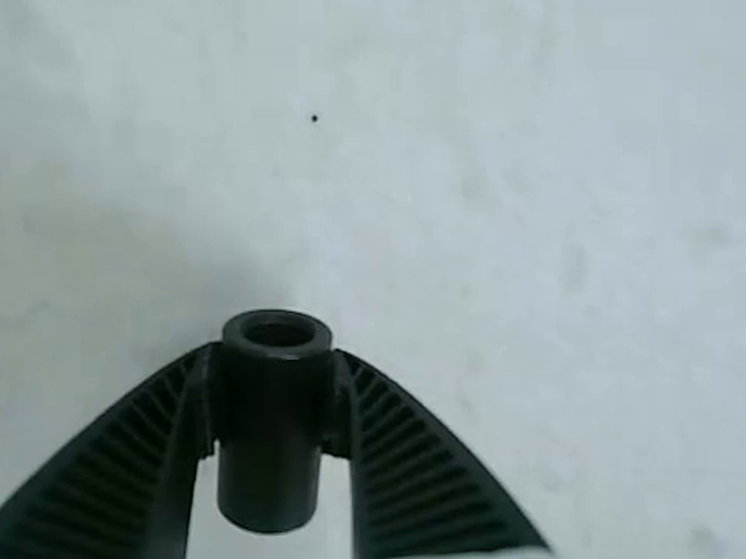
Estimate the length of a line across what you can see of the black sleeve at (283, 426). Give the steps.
True size ~ 4.0 cm
Edge pixels: (283, 310), (283, 533)
Size in pixels = 533 - 310 = 223 px
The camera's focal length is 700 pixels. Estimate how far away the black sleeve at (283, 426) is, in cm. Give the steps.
Depth = focal length * true size / size in pixels = 700 * 4.0 / 223 = 12.6 cm
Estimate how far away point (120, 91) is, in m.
0.127
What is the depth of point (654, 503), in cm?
15.2
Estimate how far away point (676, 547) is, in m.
0.155
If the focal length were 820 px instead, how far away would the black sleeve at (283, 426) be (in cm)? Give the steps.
Depth = focal length * true size / size in pixels = 820 * 4.0 / 223 = 14.7 cm
